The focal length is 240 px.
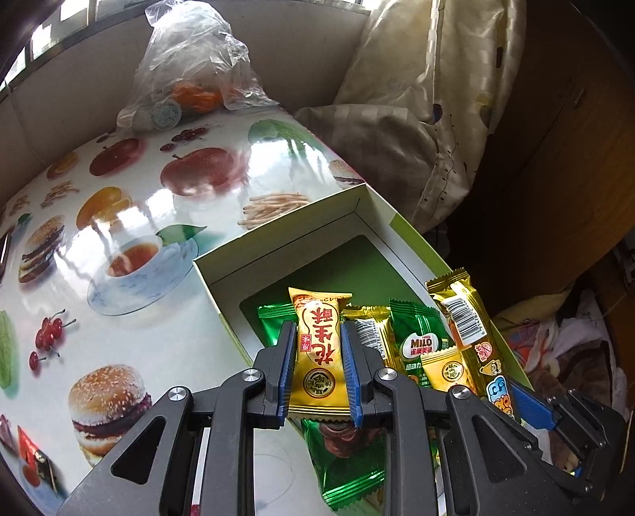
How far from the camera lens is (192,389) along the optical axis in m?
0.126

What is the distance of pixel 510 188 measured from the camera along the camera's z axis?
0.534m

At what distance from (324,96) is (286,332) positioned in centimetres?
57.6

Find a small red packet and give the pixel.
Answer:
(36, 461)

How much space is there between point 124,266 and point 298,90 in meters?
0.502

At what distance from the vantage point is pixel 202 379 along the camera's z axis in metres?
0.130

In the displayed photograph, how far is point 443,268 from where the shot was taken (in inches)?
6.52

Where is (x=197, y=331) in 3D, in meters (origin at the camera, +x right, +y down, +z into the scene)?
(-0.079, 0.043, 0.145)

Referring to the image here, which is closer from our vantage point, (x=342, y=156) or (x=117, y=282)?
(x=117, y=282)

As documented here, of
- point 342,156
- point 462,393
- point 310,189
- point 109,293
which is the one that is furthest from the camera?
point 342,156

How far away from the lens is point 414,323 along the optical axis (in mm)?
157

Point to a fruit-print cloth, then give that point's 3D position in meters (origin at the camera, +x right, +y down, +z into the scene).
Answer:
[131, 222], at (-0.170, -0.041, 0.176)

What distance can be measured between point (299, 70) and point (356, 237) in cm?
45.0

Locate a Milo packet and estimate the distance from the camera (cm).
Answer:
[421,341], 14.8 cm

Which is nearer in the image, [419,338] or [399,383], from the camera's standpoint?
[399,383]

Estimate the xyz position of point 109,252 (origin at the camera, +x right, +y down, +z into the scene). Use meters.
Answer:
(-0.181, -0.013, 0.157)

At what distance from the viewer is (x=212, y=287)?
0.522 feet

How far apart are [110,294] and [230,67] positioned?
0.894 feet

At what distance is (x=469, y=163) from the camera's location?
0.422 m

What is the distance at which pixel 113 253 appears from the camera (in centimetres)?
15.8
